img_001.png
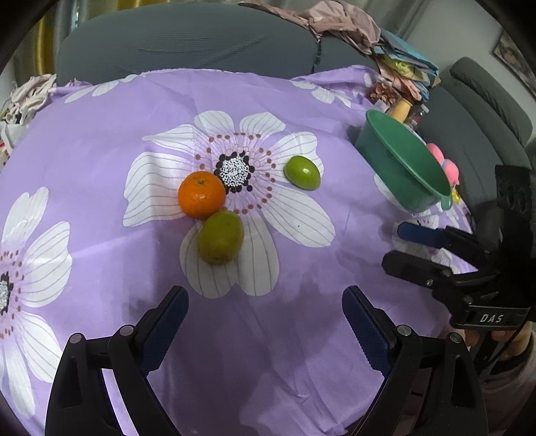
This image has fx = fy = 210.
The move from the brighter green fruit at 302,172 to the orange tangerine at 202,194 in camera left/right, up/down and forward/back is 0.091 m left, 0.035 m down and 0.062 m back.
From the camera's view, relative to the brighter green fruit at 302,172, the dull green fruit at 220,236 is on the left.
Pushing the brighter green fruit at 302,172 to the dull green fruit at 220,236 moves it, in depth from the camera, closer
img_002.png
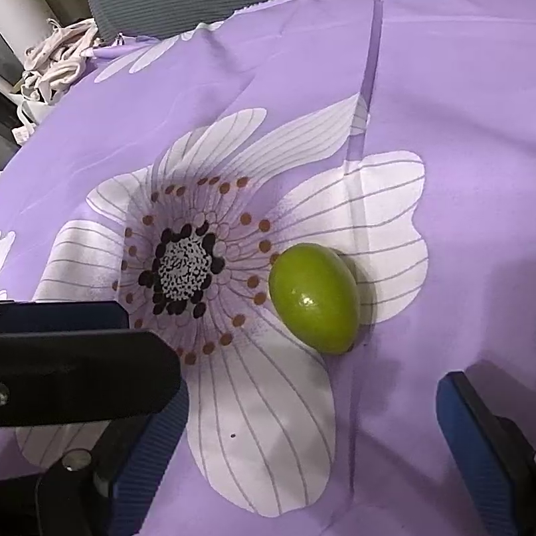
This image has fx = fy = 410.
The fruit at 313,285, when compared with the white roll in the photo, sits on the right.
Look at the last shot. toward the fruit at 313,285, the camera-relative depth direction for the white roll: closer
